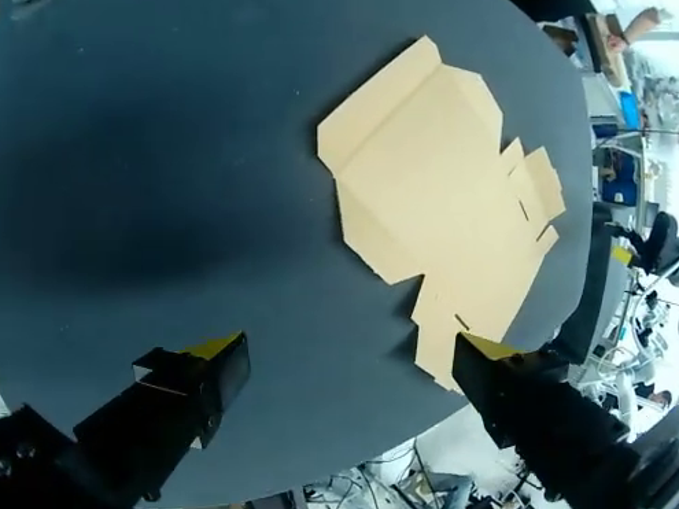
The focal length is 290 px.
**how far away is point column 126, row 202 from the camera in this shot
No need to be exact.**
The depth is 16 centimetres.

**Quick check: how far is the cardboard at column 442, row 194 from point column 152, row 317? No need to be exact.**
Roughly 29 centimetres.

**Could you tell me how far apart point column 346, row 104 and point column 434, row 95 really are? No need to be exact.**
That's roughly 11 centimetres.

**Give the depth of the cardboard at column 442, row 194 relative to the camera. No need to be exact.**
It's roughly 28 centimetres from the lens.

